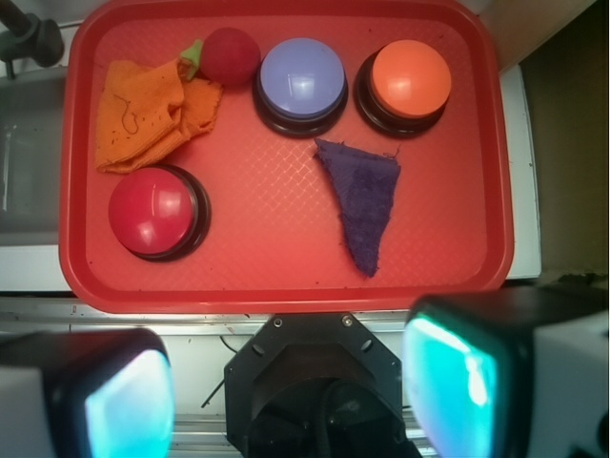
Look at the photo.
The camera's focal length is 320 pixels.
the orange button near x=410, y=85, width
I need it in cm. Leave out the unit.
7.6
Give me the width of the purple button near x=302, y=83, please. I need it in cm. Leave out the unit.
8.2
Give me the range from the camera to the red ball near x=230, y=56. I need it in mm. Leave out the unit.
287
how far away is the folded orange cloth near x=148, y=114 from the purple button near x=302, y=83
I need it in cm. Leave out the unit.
14.7
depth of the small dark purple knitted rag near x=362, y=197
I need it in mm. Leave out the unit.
296
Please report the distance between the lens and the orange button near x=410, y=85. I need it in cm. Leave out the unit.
27.9
